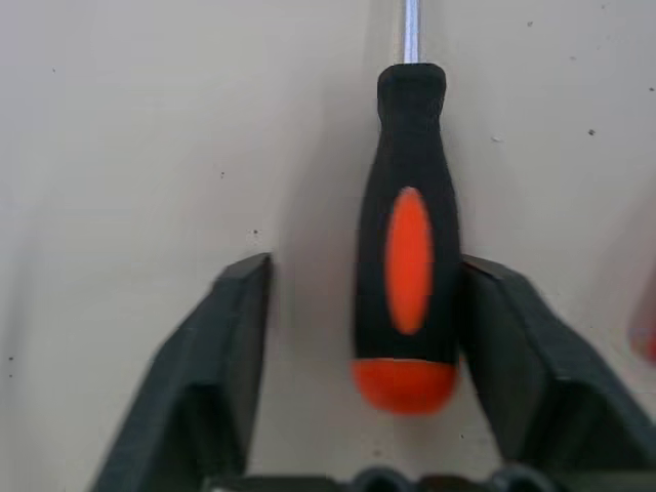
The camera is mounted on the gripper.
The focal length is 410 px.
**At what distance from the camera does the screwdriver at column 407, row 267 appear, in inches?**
Depth: 3.5in.

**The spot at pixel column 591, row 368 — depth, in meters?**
Close to 0.062m.

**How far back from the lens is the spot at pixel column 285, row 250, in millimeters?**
I'd estimate 101mm.

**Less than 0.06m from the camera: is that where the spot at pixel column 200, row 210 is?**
no

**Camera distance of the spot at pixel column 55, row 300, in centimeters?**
Somewhere near 10.7cm.

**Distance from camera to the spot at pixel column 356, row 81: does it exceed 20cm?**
no

